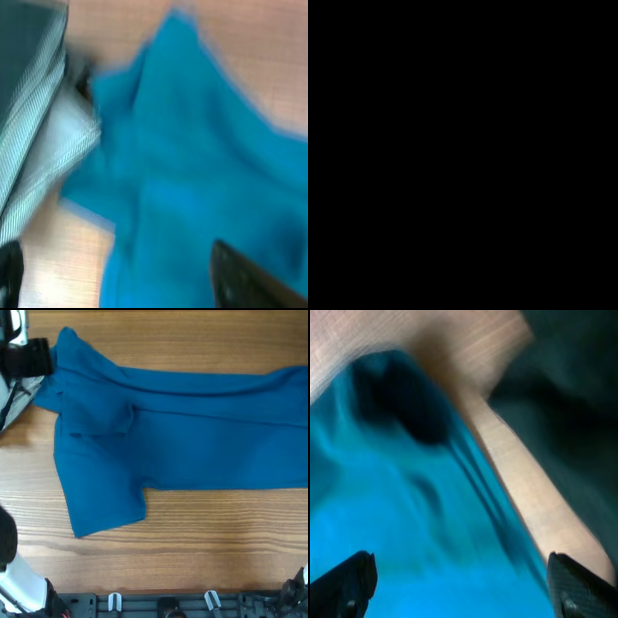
* **the blue shirt at 230,188 ahead of fingertips along the gripper's pointing direction:** 18 cm
* **fingertip-to-blue shirt at 230,188 lateral offset:** Right: 12 cm
